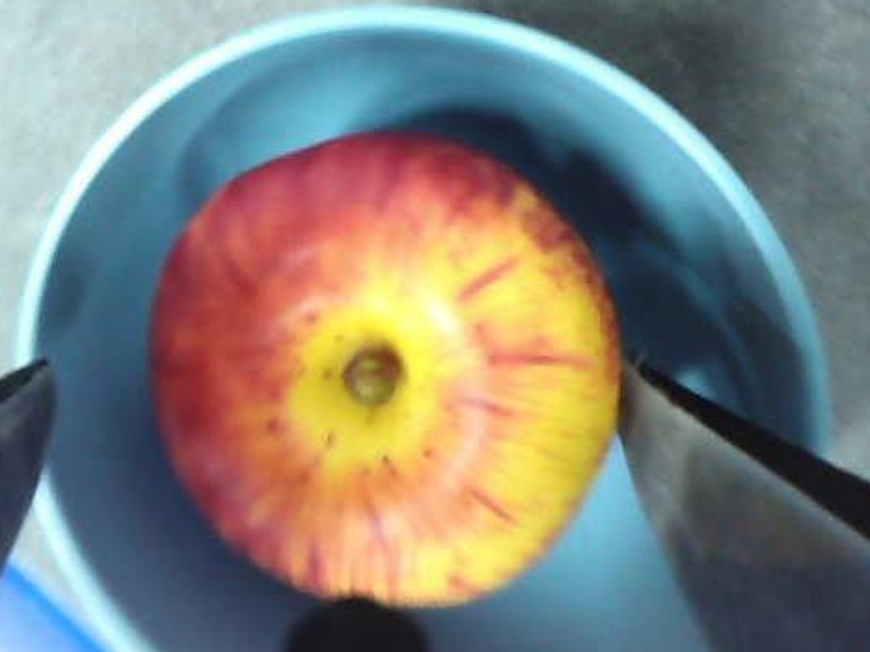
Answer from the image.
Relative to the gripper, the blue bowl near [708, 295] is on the right.
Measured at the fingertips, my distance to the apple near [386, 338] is 0.020 metres.
